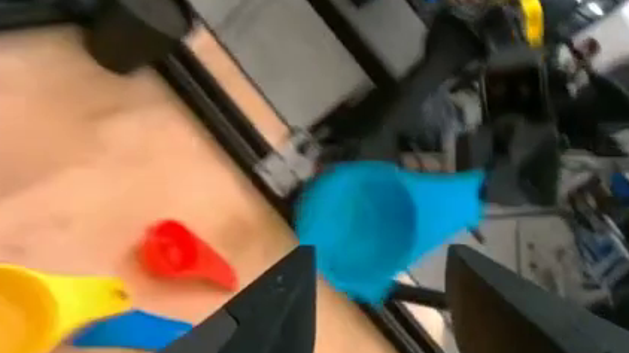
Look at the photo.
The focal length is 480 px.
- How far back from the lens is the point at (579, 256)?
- 4659 mm
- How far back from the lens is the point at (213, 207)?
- 609 mm
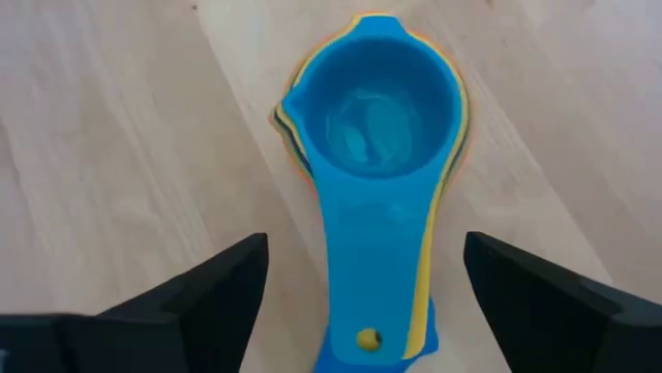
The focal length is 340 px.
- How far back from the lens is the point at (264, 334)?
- 179 mm
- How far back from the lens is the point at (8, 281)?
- 189 mm
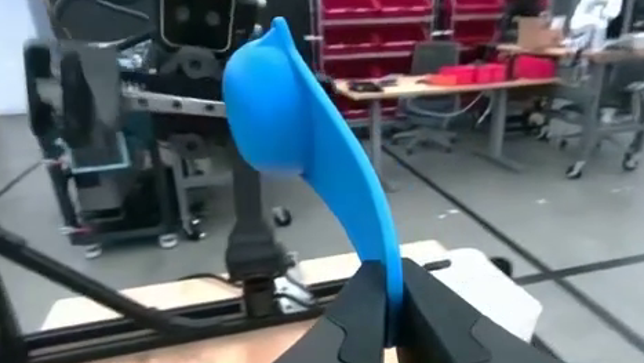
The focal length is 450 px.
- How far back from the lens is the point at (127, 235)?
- 2674 mm
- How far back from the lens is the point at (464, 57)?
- 4562 mm
